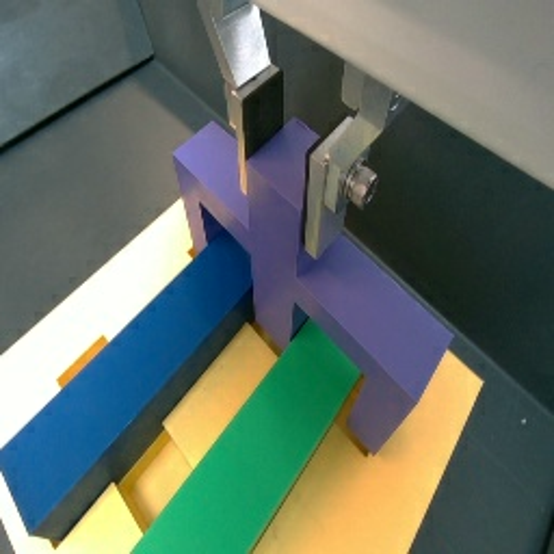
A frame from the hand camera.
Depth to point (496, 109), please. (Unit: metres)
approximately 0.060 m
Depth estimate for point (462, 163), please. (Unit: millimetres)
approximately 229 mm
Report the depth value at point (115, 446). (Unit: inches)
approximately 6.7 in
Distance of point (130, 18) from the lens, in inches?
approximately 16.7 in
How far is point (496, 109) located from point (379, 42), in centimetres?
approximately 2.5 cm
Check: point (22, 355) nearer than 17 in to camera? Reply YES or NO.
YES
